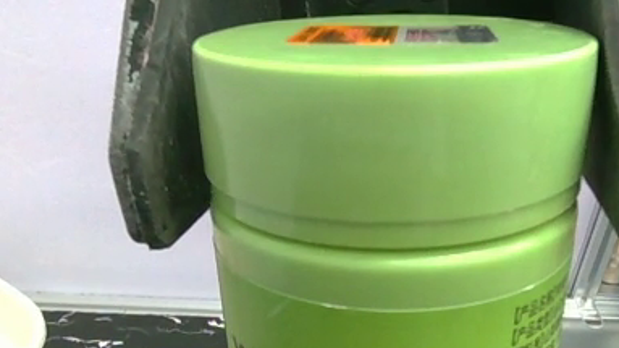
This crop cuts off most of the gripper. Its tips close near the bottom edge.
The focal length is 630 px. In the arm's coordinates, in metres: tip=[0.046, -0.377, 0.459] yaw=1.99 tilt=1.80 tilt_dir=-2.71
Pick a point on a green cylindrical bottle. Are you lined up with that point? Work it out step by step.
Green cylindrical bottle: pixel (391, 157)
Spot straight below the gripper: (391, 343)
Offset right in the image ≈ -0.005 m
Offset up in the image ≈ -0.051 m (measured in the arm's xy plane; from this camera angle, the point appears above the landing spot)
Image right, in the arm's axes = (cos(yaw), sin(yaw)) = (cos(1.99), sin(1.99)) = (-0.407, 0.913)
Image up, in the arm's axes = (-sin(yaw), cos(yaw)) = (-0.913, -0.407)
Move = offset right × image right + offset up × image up = -0.005 × (-0.407, 0.913) + (-0.051) × (-0.913, -0.407) = (0.049, 0.016) m
Goal = tip + move = (0.046, -0.377) + (0.049, 0.016) = (0.095, -0.361) m
Length of the move = √(0.049² + 0.016²) = 0.052 m
Lined up (within 0.02 m)? 0.052 ≥ 0.02, so no
